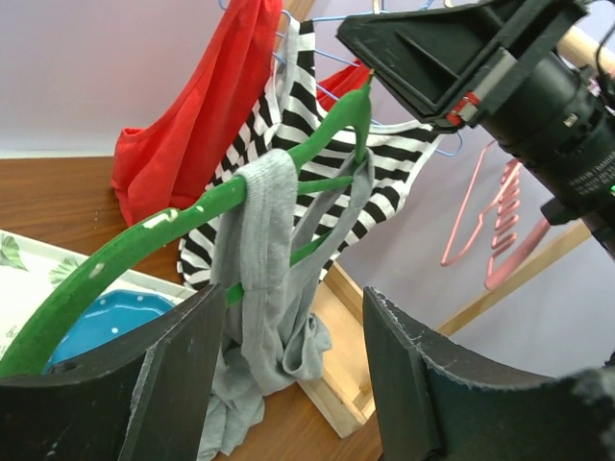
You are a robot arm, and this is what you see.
> Can you tell me which is farther away, point (484, 294) or point (215, 41)?
point (484, 294)
> From this vantage point, how far off is point (567, 334)? (in inches) Roughly is fine. Number only.
26
> How far do you reckon point (215, 41) is from point (567, 334)? (in inches) Roughly is fine. Number only.
29
> How far off is point (53, 164) from whoever took this picture? (in inches) Roughly is fine. Number only.
24
> Report the depth value at point (188, 444). (in inches) Roughly is fine. Number only.
4
> What's the distance between point (188, 444) and point (77, 196)? (in inches) Roughly is fine. Number only.
24
> Find the real distance, not the image one, between point (484, 294) and point (53, 164). (in inches) Roughly is fine. Number only.
28
